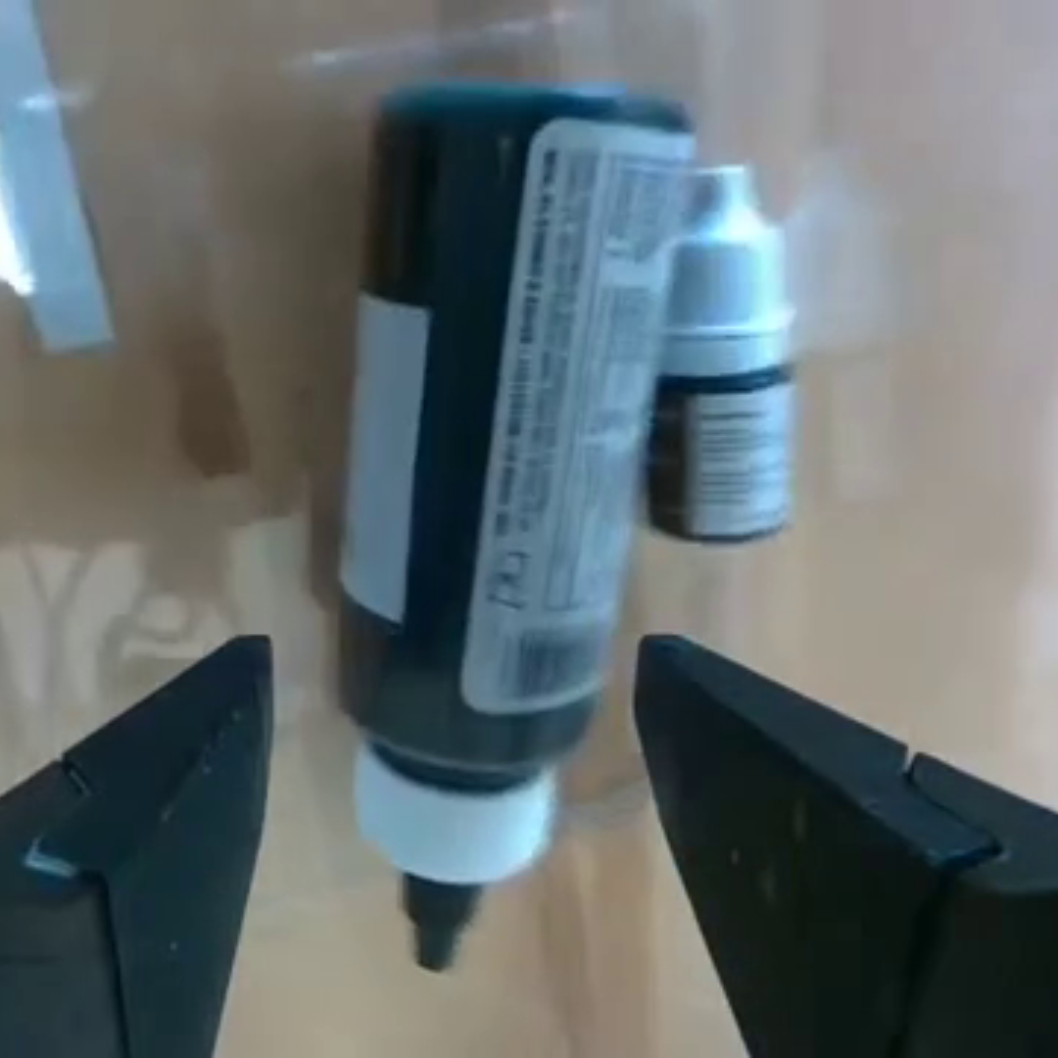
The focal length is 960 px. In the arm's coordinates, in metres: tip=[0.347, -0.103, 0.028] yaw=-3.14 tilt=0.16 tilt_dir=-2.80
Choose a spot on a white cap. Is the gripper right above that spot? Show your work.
White cap: pixel (454, 836)
Where the gripper would land: (479, 689)
Offset right in the image ≈ -0.001 m
Offset up in the image ≈ -0.022 m
Image right, in the arm's axes = (cos(yaw), sin(yaw)) = (cos(-3.14), sin(-3.14)) = (-1.000, -0.002)
Image up, in the arm's axes = (-sin(yaw), cos(yaw)) = (0.002, -1.000)
Move = offset right · image right + offset up · image up = -0.001 · (-1.000, -0.002) + (-0.022) · (0.002, -1.000) = (0.001, 0.022) m
New position = tip + move = (0.347, -0.103) + (0.001, 0.022) = (0.348, -0.081) m
Distance to move = √(0.001² + 0.022²) = 0.022 m
Lined up (within 0.02 m)? 0.022 ≥ 0.02, so no
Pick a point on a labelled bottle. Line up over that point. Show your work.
Labelled bottle: pixel (524, 174)
Where the gripper would land: (479, 689)
Offset right in the image ≈ 0.002 m
Offset up in the image ≈ 0.055 m
Image right, in the arm's axes = (cos(yaw), sin(yaw)) = (cos(-3.14), sin(-3.14)) = (-1.000, -0.002)
Image up, in the arm's axes = (-sin(yaw), cos(yaw)) = (0.002, -1.000)
Move = offset right · image right + offset up · image up = 0.002 · (-1.000, -0.002) + 0.055 · (0.002, -1.000) = (-0.002, -0.055) m
New position = tip + move = (0.347, -0.103) + (-0.002, -0.055) = (0.345, -0.158) m
Distance to move = √((-0.002)² + (-0.055)²) = 0.055 m
Lined up before the move (within 0.02 m)? 0.055 ≥ 0.02, so no
